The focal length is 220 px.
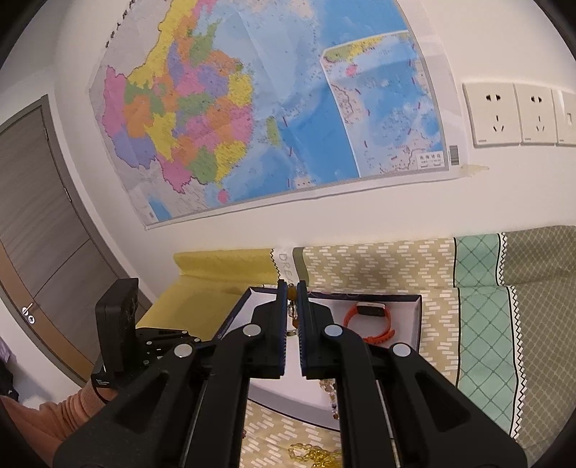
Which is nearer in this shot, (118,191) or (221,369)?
(221,369)

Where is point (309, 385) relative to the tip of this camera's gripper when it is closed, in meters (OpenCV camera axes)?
(0.024, 0.159, 0.103)

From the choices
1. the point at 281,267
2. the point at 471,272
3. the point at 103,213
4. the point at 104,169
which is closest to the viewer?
the point at 471,272

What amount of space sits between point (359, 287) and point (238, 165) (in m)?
0.31

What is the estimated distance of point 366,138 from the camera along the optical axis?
10.57 inches

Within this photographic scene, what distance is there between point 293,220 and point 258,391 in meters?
0.29

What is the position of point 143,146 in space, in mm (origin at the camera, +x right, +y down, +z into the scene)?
(-387, -225, 459)

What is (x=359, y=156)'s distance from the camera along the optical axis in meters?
0.29

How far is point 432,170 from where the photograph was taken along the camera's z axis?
251 millimetres

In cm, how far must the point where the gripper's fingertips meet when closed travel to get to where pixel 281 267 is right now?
32.7

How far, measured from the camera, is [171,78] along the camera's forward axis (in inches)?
12.23

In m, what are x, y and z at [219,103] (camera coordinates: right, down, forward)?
(-0.119, -0.216, 0.314)

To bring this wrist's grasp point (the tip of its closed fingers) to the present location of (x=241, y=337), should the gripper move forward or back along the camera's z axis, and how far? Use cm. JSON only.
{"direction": "back", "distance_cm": 5.8}

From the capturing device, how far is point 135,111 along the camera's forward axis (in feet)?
1.30

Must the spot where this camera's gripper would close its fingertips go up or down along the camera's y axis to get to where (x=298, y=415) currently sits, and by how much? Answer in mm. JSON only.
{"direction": "down", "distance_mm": 185}

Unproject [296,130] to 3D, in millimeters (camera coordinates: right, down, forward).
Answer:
(9, -148, 301)

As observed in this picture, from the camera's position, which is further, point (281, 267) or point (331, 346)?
point (281, 267)

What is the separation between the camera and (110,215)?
899 millimetres

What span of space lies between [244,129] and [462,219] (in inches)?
14.82

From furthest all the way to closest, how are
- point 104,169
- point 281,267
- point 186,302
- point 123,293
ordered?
point 104,169 > point 186,302 > point 281,267 > point 123,293

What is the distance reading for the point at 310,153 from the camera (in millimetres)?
316

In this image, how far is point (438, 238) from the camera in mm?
296

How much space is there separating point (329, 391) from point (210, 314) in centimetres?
30.1

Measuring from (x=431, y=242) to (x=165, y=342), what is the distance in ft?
1.30

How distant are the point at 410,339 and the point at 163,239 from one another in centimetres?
78.5

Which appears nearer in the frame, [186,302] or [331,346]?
[331,346]

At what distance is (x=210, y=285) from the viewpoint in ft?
1.70
